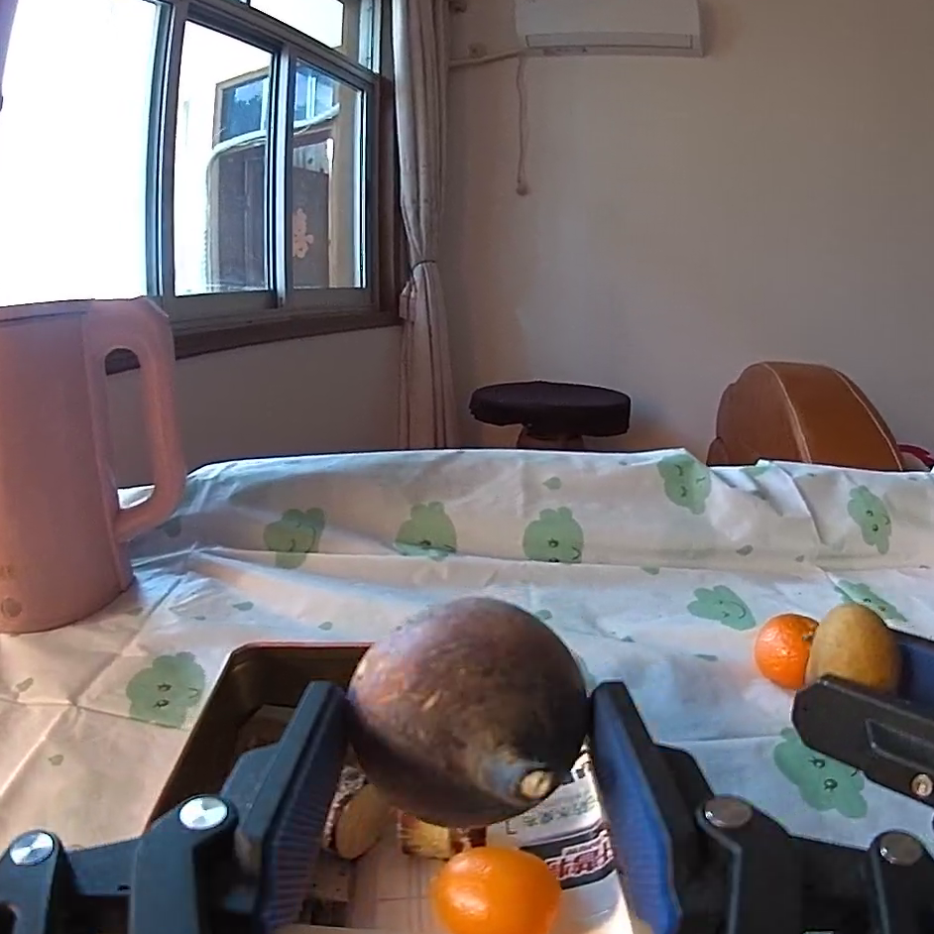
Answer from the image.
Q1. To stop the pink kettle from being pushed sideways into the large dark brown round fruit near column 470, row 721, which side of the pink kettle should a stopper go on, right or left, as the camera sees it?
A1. right

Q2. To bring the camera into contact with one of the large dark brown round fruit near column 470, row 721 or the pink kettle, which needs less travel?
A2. the large dark brown round fruit

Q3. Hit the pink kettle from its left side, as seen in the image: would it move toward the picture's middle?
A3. yes

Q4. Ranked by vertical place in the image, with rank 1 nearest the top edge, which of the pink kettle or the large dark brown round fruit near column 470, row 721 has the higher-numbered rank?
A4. the large dark brown round fruit

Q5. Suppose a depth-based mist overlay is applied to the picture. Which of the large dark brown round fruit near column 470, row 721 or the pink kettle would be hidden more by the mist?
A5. the pink kettle

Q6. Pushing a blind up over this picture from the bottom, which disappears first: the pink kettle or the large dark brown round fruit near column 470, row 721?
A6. the large dark brown round fruit

